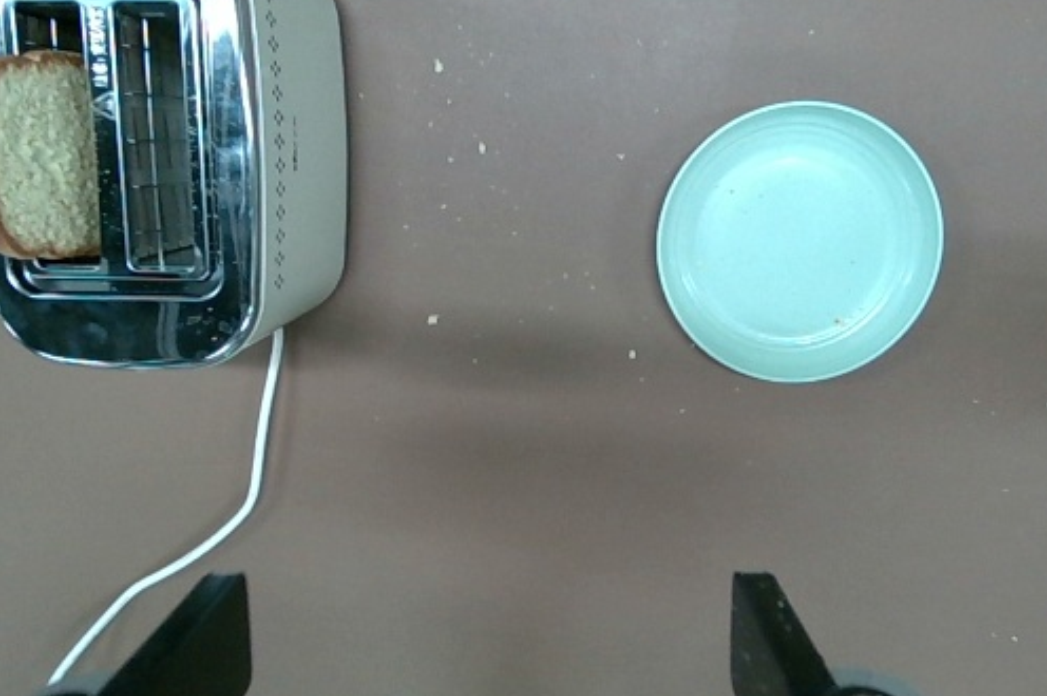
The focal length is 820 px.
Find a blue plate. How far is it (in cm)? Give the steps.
Position in the image: (798, 239)
Edge pixels: (657, 241), (942, 241)
Apparent size = 942 - 657 = 285 px
Actual size ~ 19.8 cm
Depth = focal length * actual size / apparent size = 820 * 19.8 / 285 = 57.0 cm
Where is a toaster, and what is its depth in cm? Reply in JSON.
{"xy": [207, 39], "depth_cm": 40.8}
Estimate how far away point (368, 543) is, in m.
0.645
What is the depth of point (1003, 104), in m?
0.566
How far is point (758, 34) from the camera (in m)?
0.567
